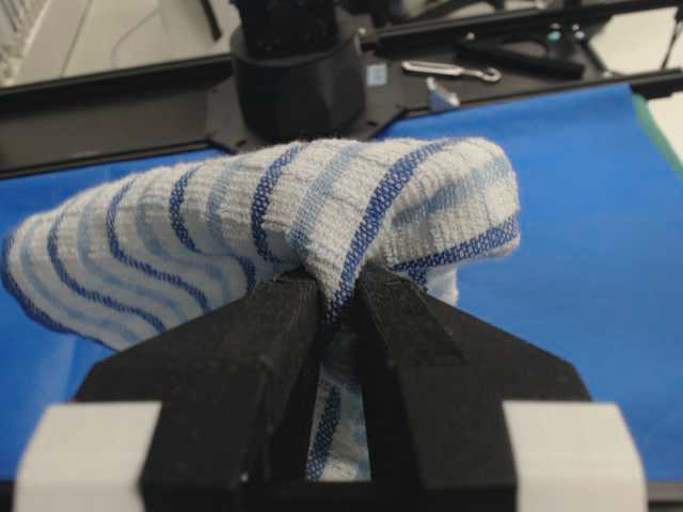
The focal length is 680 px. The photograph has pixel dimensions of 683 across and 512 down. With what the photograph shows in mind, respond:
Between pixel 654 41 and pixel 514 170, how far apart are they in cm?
28.7

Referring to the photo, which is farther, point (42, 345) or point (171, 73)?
point (171, 73)

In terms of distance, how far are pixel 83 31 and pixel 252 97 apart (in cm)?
233.7

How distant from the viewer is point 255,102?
0.632 metres

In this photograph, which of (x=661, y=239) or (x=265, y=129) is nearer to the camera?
(x=661, y=239)

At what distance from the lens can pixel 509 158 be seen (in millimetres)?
605

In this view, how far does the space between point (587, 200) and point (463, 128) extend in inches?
5.59

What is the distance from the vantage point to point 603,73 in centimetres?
69.5

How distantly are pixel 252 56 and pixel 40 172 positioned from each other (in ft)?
0.812

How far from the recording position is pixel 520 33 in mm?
778

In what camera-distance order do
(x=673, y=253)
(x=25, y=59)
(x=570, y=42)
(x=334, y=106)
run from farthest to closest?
(x=25, y=59), (x=570, y=42), (x=334, y=106), (x=673, y=253)

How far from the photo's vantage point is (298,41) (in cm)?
61.0

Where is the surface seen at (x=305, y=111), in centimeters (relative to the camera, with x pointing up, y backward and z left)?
(12.8, -62.0, 2.2)

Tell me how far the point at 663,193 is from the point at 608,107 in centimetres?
12.3

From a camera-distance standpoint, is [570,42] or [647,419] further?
[570,42]

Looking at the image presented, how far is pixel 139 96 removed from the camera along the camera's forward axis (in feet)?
2.553

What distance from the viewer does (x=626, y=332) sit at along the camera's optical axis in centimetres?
10.7

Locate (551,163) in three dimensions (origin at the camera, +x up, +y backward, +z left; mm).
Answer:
(76, -592, -193)

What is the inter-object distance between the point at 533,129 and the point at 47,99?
0.550m

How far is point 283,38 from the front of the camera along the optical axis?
2.003ft

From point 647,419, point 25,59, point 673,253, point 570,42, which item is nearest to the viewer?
point 647,419

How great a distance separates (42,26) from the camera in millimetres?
2392

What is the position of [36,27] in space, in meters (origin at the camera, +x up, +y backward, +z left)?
(0.782, -2.357, 1.020)
